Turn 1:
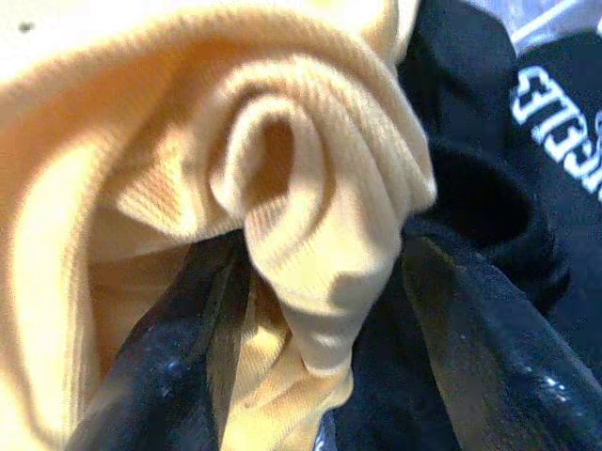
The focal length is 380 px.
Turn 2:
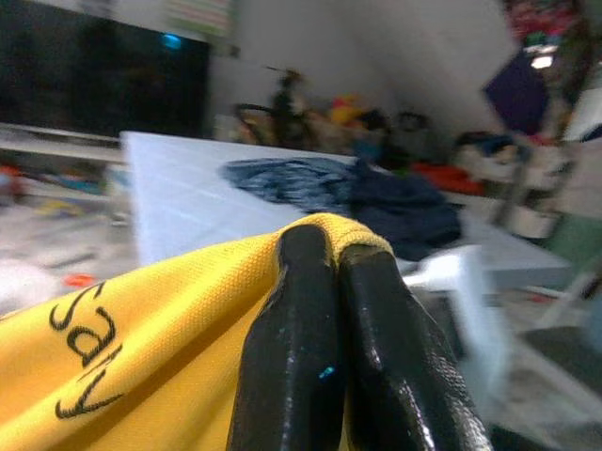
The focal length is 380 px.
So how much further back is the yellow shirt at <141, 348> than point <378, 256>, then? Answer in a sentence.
The yellow shirt at <141, 348> is 2.5 centimetres farther back.
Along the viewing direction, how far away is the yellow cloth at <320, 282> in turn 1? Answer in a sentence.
Its depth is about 7.2 centimetres.
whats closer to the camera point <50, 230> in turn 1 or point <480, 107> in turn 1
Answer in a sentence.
The closer one is point <50, 230> in turn 1.
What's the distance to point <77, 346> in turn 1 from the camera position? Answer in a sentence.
Its depth is about 7.0 centimetres.
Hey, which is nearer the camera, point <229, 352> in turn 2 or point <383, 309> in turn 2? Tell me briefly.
Going with point <383, 309> in turn 2.
